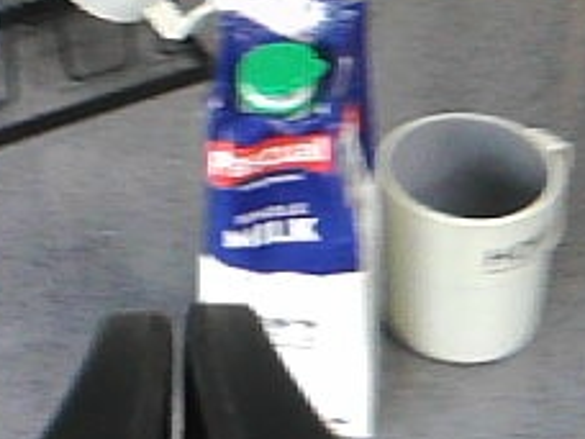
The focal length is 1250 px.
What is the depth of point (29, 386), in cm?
62.8
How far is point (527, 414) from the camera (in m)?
0.597
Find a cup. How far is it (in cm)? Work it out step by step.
Position in the image: (473, 188)
Endpoints: (474, 114), (474, 360)
Apparent size = 360 - 114 = 246 px
True size ≈ 12.1 cm
Distance from the camera = focal length × true size / apparent size = 1250 × 12.1 / 246 = 61.5 cm
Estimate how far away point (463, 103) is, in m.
0.803
